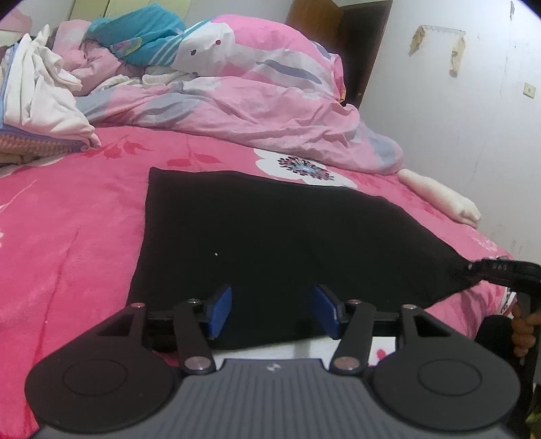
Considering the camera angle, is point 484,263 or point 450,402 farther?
point 484,263

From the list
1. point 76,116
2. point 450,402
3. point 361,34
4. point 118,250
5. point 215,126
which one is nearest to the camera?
point 450,402

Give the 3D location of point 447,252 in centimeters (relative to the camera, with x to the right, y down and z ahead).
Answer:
(29.1, 3.6, 35.0)

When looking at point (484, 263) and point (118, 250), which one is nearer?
point (118, 250)

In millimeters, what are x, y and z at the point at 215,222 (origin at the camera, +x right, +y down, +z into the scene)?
(-58, -8, 250)

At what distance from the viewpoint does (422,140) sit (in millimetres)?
1527

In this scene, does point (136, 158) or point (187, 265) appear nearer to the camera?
point (187, 265)

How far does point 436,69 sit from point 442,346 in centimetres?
212.3

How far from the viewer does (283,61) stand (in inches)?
30.17

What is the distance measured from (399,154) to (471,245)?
525mm

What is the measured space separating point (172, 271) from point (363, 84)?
8.060ft

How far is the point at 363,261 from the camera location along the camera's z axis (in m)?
0.266

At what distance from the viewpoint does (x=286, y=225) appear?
28.8cm

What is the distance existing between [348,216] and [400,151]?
724 mm

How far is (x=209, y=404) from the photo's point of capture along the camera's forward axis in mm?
46

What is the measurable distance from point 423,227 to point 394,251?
0.577ft

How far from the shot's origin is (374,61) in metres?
1.825

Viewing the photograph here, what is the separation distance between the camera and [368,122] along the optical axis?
6.514ft

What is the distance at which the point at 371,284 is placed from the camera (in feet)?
0.762

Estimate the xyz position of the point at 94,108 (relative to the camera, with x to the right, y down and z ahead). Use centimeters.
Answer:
(-42.6, -29.3, 43.9)

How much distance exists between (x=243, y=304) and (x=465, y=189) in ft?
5.550

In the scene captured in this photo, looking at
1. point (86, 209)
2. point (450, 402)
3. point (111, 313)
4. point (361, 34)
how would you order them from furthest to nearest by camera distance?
point (361, 34), point (86, 209), point (111, 313), point (450, 402)

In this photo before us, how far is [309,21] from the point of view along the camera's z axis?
6.236ft
